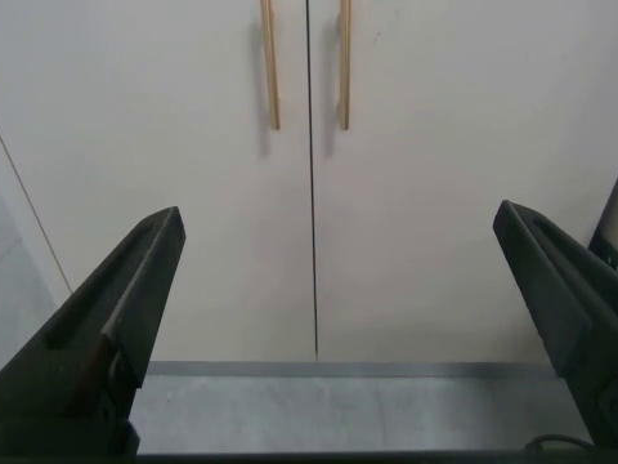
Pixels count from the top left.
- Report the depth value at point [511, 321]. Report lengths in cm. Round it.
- 73 centimeters
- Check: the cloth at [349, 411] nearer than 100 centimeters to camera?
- not in view
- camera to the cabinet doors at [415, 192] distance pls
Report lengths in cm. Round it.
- 58 centimeters
